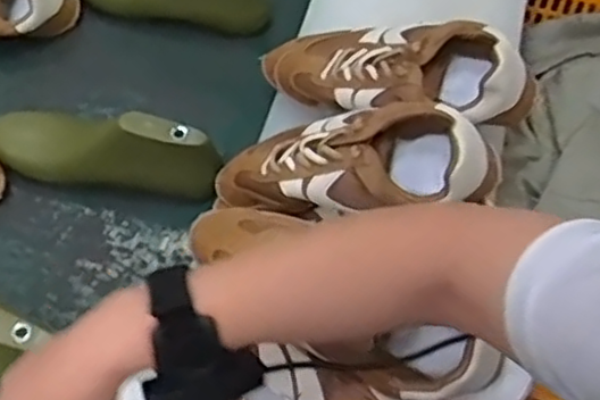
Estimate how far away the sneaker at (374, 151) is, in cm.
66.3
